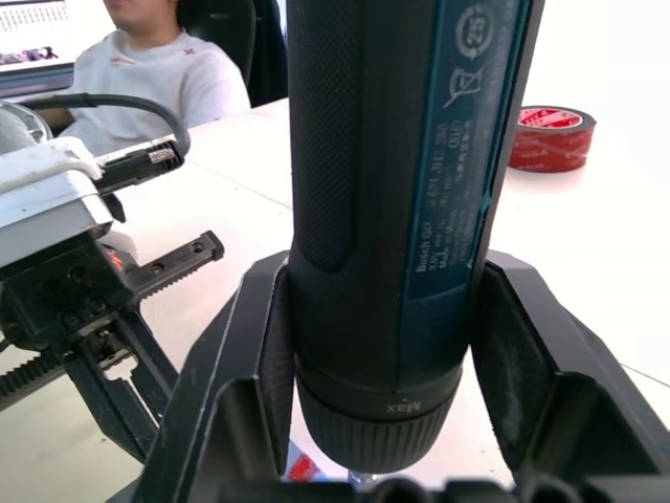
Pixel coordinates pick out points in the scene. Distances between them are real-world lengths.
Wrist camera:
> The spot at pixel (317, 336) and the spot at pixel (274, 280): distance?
1.3 cm
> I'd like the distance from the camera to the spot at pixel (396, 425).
8.2 cm
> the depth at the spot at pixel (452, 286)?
6.9 cm
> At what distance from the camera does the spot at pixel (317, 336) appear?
7.7 cm
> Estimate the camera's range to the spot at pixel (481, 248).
6.9 cm
